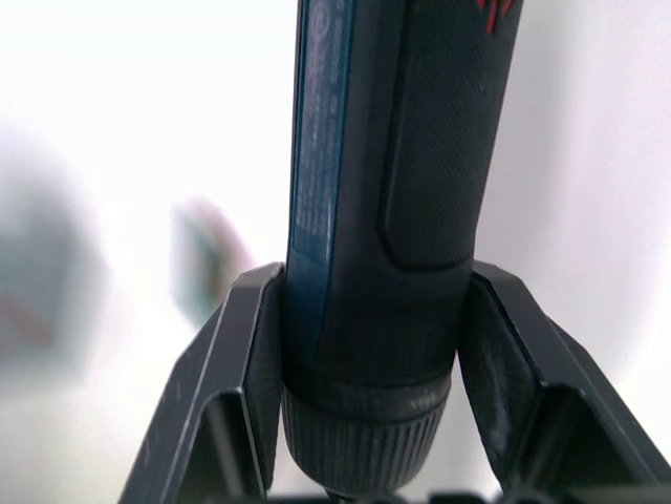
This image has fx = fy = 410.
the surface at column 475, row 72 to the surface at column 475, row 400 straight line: 2.3 inches
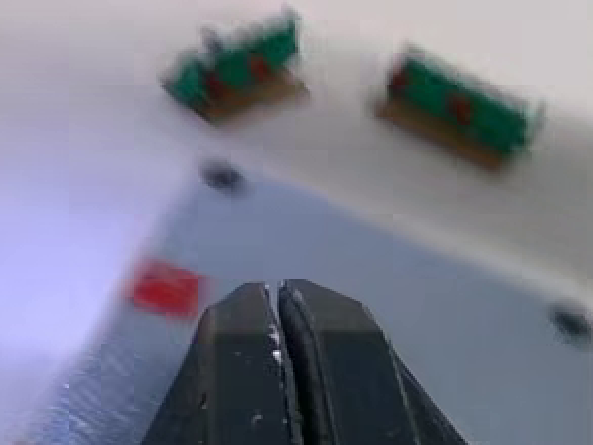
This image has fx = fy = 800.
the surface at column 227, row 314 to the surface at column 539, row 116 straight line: 9.7 inches
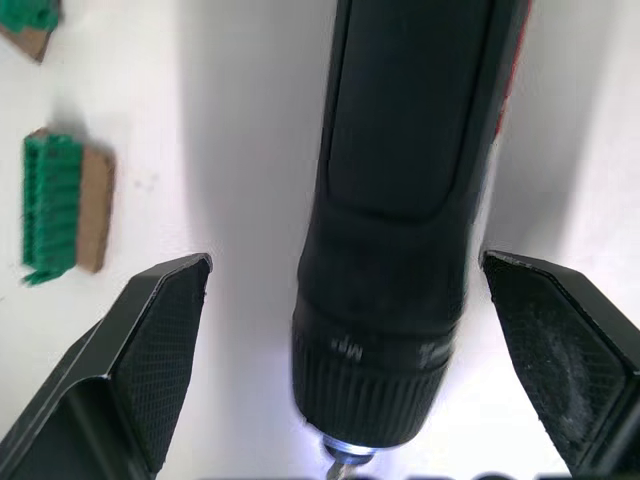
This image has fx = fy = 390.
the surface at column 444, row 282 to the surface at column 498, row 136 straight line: 1.6 inches
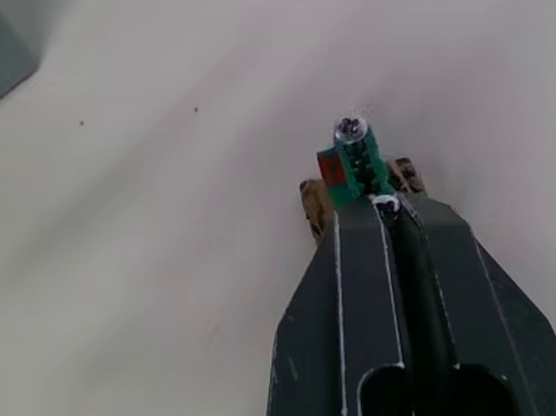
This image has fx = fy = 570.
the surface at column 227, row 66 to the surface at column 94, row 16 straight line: 1.7 inches
